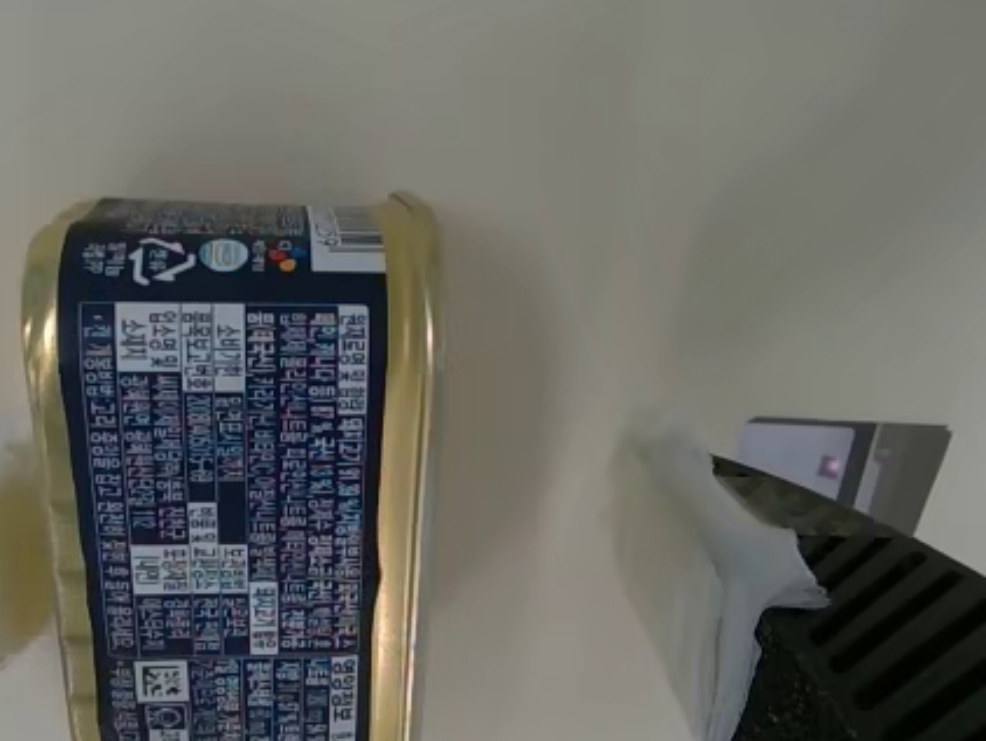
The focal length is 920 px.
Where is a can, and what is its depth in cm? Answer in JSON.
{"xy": [234, 358], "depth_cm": 10.9}
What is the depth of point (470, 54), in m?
0.147
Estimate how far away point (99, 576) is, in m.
0.117
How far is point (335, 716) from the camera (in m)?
0.131
